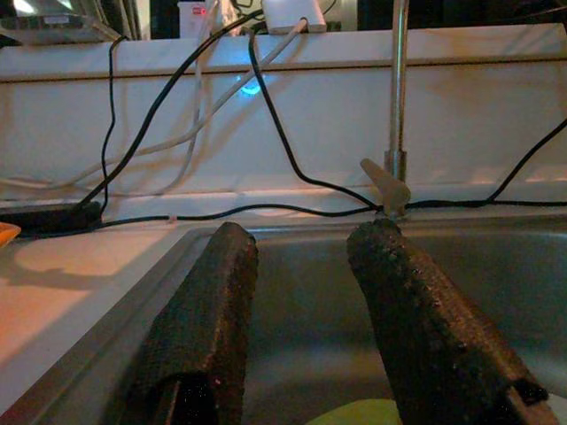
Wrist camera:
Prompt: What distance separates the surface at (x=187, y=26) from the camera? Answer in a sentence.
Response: From the viewpoint of this photo, the surface at (x=187, y=26) is 49.7 centimetres away.

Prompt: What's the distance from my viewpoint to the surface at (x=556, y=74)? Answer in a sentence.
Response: Looking through the camera, the surface at (x=556, y=74) is about 46.3 centimetres away.

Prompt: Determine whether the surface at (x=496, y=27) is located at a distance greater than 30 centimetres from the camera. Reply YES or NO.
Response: YES

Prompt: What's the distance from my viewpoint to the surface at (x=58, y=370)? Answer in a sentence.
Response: The range from the camera to the surface at (x=58, y=370) is 18.3 centimetres.

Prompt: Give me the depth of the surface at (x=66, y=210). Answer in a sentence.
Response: The camera sees the surface at (x=66, y=210) at a depth of 45.8 centimetres.

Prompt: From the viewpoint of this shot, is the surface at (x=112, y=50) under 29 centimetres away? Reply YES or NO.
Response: NO

